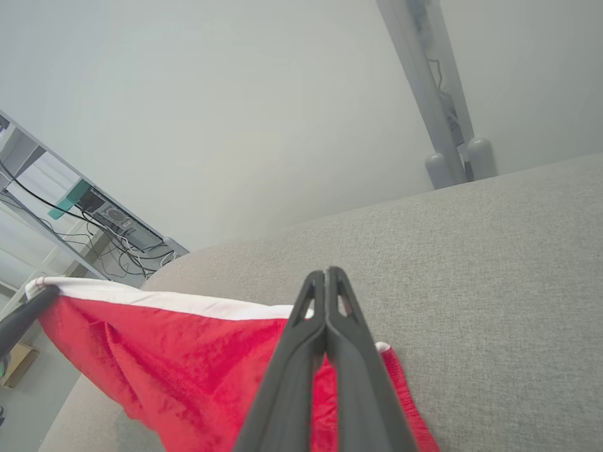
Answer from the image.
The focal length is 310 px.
Using depth, how far is point column 254, row 66 from the garment at column 172, row 358? Roughly is fine. ~486 mm
Using depth, how far is point column 401, row 98 from point column 539, row 323? Roughly is fine. ~421 mm
Using depth, how far is point column 505, row 346 from point column 110, row 434? Roughly is fine. ~425 mm
Using depth, how far is point column 560, row 238 from point column 477, row 261? Roughly is fine. ~61 mm
Which is the more faraway one, point column 505, row 346 or the garment at column 172, row 358? The garment at column 172, row 358
At what distance from the camera does point column 560, row 238 appear? Roughly is fine. ~213 mm
Can you tell me which is farther away, point column 110, row 434 or point column 477, row 261? Point column 110, row 434
What's the z-distance of point column 401, row 98 from the camera? Roughly is fine. ~499 mm
